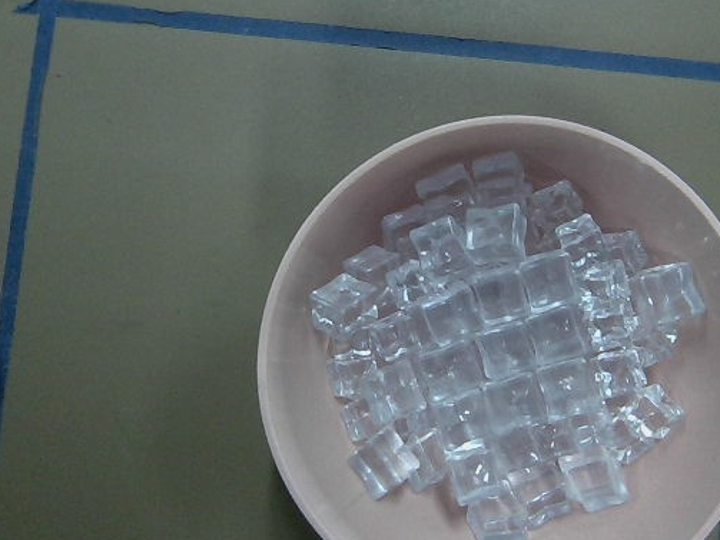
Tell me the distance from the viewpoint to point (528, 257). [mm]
Roughly 298 mm.
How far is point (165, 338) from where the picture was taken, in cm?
Roughly 37.3 cm.
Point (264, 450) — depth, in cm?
Roughly 36.8 cm.
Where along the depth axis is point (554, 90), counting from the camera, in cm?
Roughly 35.4 cm.
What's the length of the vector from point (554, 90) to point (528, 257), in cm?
Roughly 11.1 cm.
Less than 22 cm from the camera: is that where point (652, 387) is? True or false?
False.
